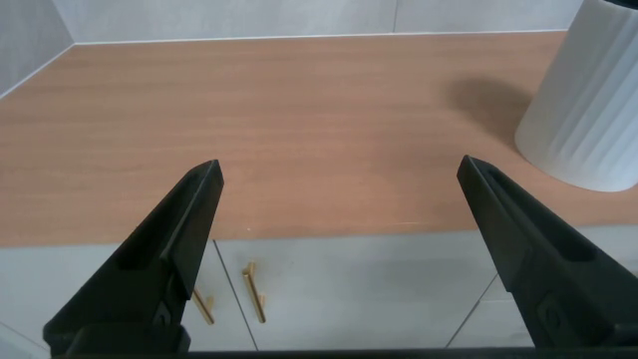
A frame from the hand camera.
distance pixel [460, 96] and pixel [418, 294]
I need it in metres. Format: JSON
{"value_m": 0.362}
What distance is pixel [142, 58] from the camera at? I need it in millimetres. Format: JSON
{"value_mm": 722}
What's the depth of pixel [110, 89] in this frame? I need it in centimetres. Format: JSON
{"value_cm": 61.6}
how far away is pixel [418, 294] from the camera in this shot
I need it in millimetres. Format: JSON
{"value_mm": 524}
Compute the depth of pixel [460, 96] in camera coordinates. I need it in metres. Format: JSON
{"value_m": 0.594}
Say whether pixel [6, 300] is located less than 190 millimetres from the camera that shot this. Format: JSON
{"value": false}
